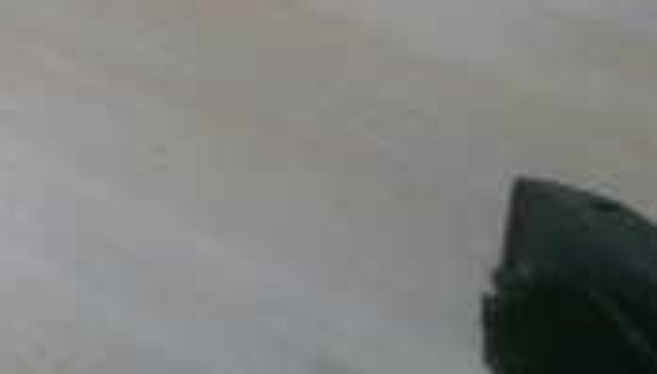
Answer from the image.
> How far into the scene is the point at (x=428, y=58), counting from the camera? In cm, please. Leave out the unit.
17.5
> How much distance separates the camera from the point at (x=609, y=160)? In cm, please. Leave out the unit.
16.8
> Find the distance between the point at (x=515, y=69) and the camera. In cm, please. Leave out the unit.
17.6
> Not the pixel distance, the real one: how far is the point at (x=515, y=69) from the point at (x=492, y=236)? In cm, please. Leave out the unit.
3.9
> Compared with the point at (x=492, y=236), is the point at (x=617, y=341) closer to the camera?
Yes.
> I'd like the distance from the camera to the point at (x=47, y=141). In cm, please. Leave out the unit.
15.6
